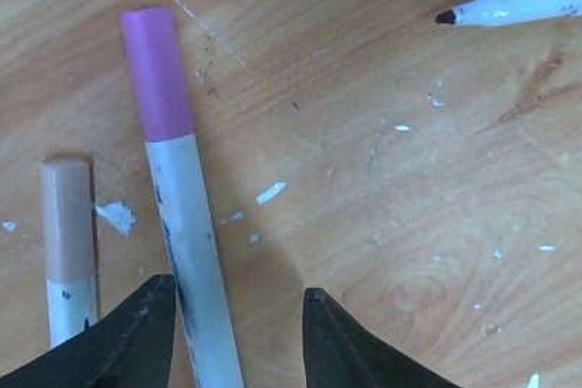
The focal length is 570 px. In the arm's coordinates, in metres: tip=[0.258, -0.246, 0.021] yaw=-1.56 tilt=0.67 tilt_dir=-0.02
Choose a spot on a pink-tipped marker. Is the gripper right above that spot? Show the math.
Pink-tipped marker: pixel (151, 42)
Where the gripper would land: (236, 284)
Offset right in the picture ≈ -0.022 m
Offset up in the picture ≈ 0.062 m
Picture right, in the arm's axes = (cos(yaw), sin(yaw)) = (cos(-1.56), sin(-1.56)) = (0.011, -1.000)
Picture up, in the arm's axes = (-sin(yaw), cos(yaw)) = (1.000, 0.011)
Move = offset right × picture right + offset up × picture up = -0.022 × (0.011, -1.000) + 0.062 × (1.000, 0.011) = (0.062, 0.023) m
Target = tip + move = (0.258, -0.246) + (0.062, 0.023) = (0.320, -0.223) m
Length of the move = √(0.062² + 0.023²) = 0.066 m
Lined up (within 0.02 m)? 0.066 ≥ 0.02, so no
